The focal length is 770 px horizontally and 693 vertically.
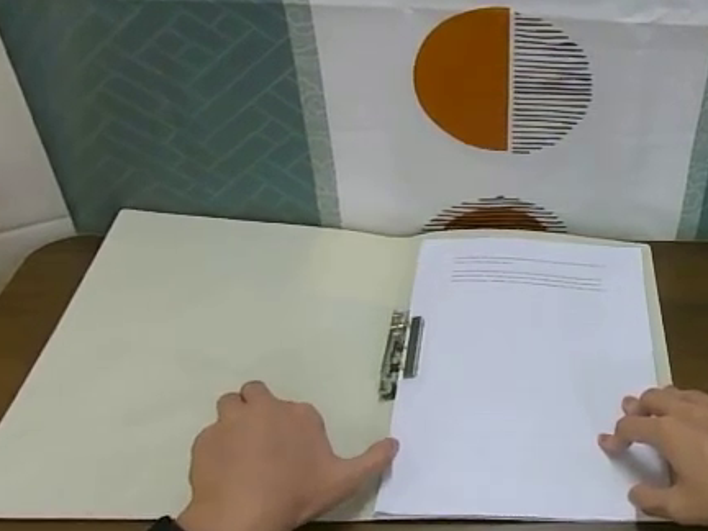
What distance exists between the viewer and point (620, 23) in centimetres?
59.1

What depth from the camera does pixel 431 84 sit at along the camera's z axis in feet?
2.19

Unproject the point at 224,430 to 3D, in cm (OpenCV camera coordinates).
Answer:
(-8.0, 11.9, 55.4)

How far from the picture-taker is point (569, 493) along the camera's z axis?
1.775ft

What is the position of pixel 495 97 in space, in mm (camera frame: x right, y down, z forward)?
(118, -162, 662)

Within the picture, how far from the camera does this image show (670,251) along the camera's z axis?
0.72m

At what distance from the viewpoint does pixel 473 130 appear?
2.254 feet

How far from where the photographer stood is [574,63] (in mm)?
627

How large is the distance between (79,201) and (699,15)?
60.6cm

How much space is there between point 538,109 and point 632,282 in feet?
0.64

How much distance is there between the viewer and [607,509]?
529 millimetres

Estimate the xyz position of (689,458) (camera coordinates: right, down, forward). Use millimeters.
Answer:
(211, 140, 469)

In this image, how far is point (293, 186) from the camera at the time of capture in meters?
0.77

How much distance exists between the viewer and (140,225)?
0.80 meters
